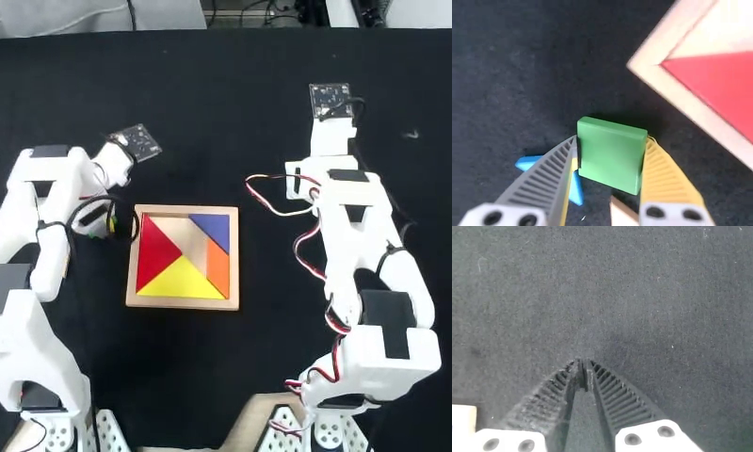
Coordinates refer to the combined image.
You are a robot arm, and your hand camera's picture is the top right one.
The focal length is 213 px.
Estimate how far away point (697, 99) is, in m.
0.099
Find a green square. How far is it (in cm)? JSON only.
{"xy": [612, 154], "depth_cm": 10.9}
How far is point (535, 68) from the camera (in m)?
0.104
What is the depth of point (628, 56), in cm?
9.9
